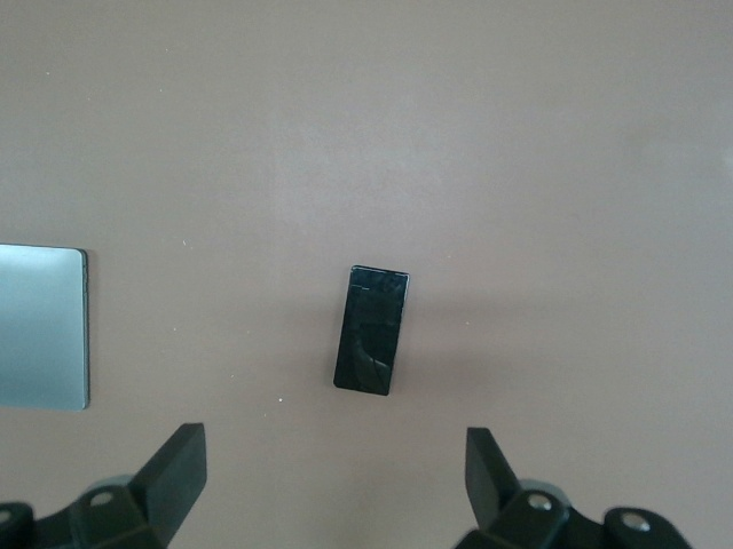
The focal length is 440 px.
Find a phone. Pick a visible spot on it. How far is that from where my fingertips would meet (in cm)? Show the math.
Where the fingertips would meet: pixel (340, 437), depth ≈ 16.4 cm
Phone: pixel (372, 329), depth ≈ 55.2 cm
Ahead = object depth - fingertip depth = 55.2 - 16.4 = 38.8 cm
Right of the fingertips ≈ 1.5 cm
Down from the fingertips ≈ 0.7 cm
Straight-line distance = √(ahead² + right² + down²) = √(38.8² + 1.5² + 0.7²) = 38.8 cm
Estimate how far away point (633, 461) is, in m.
0.565
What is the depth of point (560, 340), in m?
0.554
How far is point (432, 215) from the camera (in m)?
0.544
